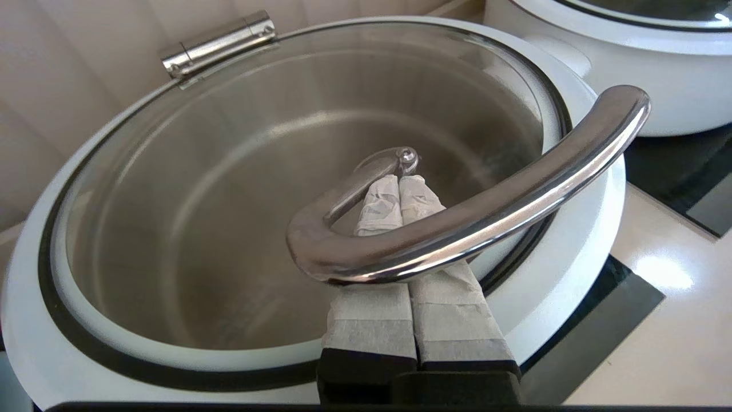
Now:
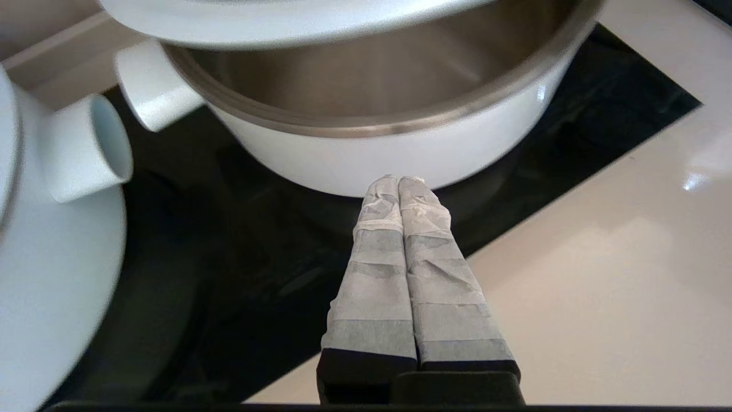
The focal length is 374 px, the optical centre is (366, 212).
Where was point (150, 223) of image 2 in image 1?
out of view
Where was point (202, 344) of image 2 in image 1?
out of view
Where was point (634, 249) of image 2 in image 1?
out of view
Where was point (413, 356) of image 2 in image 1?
on the gripper
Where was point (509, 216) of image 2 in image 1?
out of view
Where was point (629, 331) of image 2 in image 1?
out of view
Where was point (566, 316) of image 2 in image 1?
out of view
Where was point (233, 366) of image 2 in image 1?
out of view
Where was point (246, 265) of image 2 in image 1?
out of view
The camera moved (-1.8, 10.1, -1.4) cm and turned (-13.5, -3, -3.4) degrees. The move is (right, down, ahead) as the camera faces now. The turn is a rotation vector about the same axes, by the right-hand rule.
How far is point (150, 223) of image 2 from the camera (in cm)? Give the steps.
Match in image 1: out of view, so can't triangulate
Depth by eye ≈ 32.0 cm
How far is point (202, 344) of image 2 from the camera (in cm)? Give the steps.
Match in image 1: out of view, so can't triangulate
Depth by eye ≈ 27.7 cm
